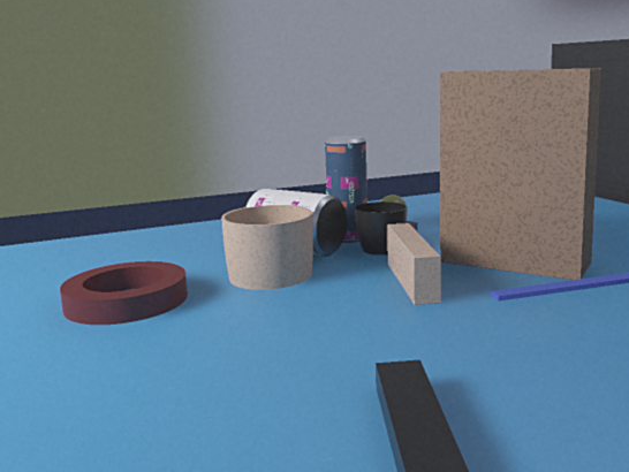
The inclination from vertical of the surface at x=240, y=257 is 3°.
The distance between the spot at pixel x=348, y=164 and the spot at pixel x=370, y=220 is 3.5 inches.
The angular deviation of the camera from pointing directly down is 75°.
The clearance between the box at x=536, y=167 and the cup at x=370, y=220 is 2.1 inches.
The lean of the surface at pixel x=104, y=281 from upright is 0°.
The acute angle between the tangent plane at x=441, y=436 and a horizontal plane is 0°.
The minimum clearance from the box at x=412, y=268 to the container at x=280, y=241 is 3.3 inches.
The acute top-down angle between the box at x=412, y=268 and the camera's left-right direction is 85°.
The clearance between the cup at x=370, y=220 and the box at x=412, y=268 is 1.2 inches.
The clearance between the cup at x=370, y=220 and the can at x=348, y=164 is 0.5 inches.
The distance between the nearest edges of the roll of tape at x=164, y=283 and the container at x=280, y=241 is 1.8 inches.
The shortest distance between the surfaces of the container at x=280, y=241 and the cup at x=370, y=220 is 2.9 inches.
